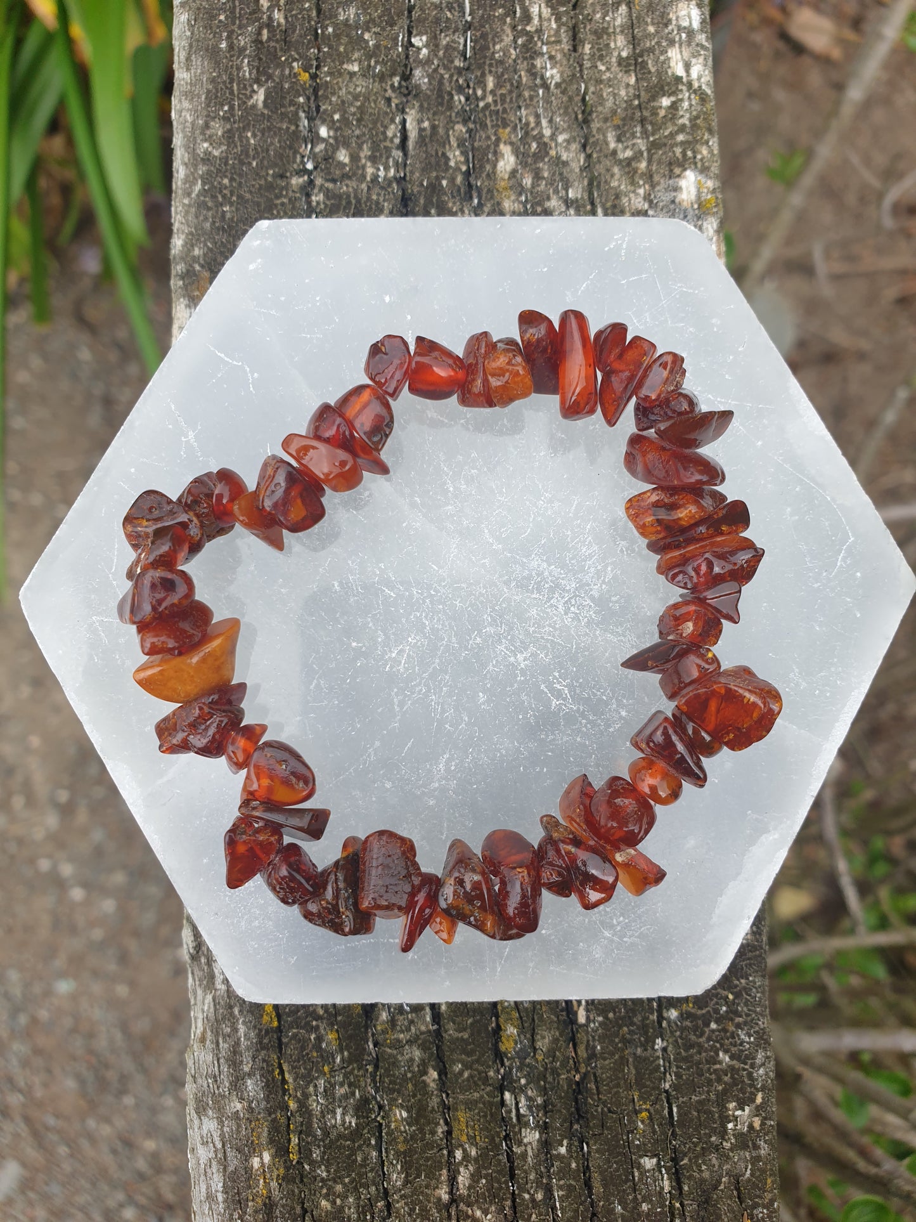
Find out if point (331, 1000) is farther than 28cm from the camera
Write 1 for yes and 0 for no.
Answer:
0
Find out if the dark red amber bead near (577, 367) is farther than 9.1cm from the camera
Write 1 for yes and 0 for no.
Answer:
1
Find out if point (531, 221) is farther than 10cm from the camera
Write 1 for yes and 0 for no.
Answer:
1
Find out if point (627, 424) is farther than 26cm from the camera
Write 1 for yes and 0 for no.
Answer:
0
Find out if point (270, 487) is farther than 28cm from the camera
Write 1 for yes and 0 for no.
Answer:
0
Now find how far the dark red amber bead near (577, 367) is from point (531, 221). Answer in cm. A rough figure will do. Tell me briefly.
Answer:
Around 2cm, point to point.
